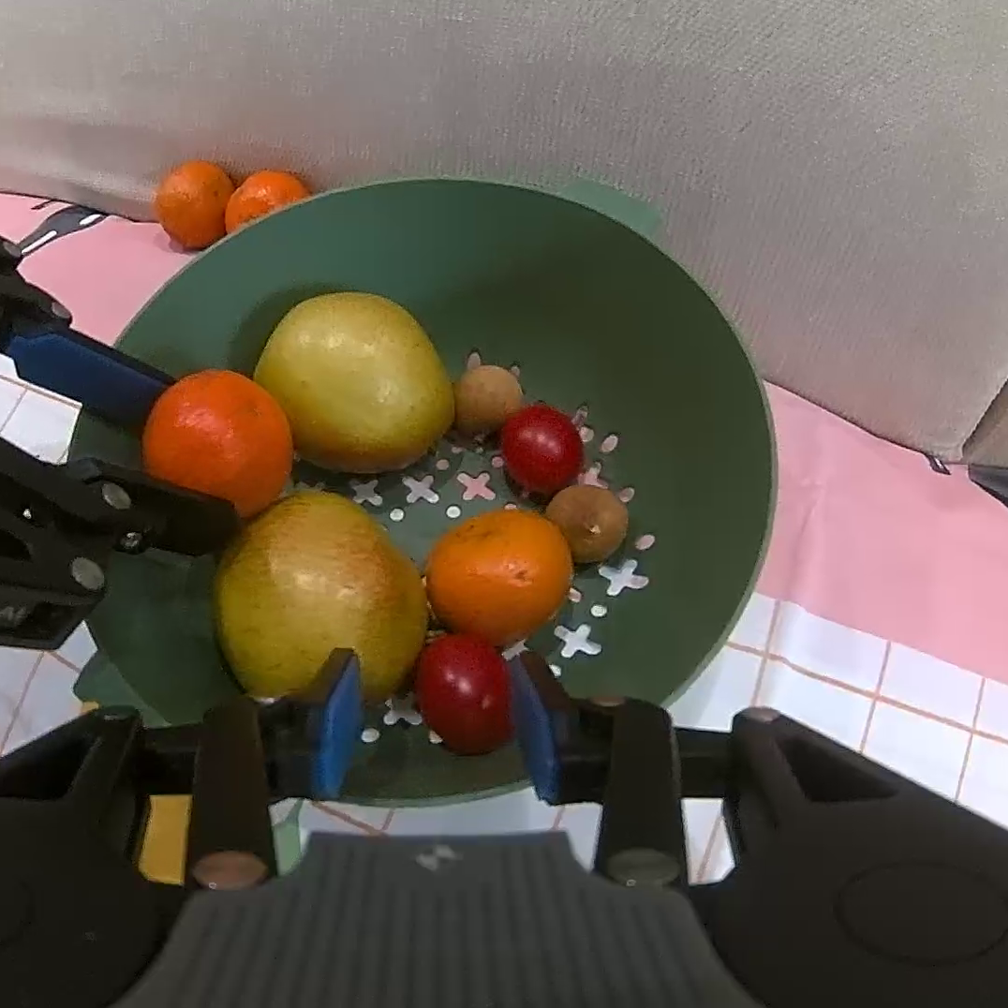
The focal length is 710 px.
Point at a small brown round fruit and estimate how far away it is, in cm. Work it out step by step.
Position in the image: (591, 515)
Edge pixels: (570, 486), (612, 553)
Size in pixels = sqrt((612 - 570)^2 + (553 - 486)^2) = 79 px
Actual size ≈ 2.5 cm
Distance from the camera = focal length * actual size / size in pixels = 710 * 2.5 / 79 = 22.5 cm
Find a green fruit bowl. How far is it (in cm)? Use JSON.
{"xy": [524, 278], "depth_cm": 22.6}
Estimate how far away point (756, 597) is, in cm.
21.5
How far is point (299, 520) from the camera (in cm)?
18.6
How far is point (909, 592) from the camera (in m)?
0.210
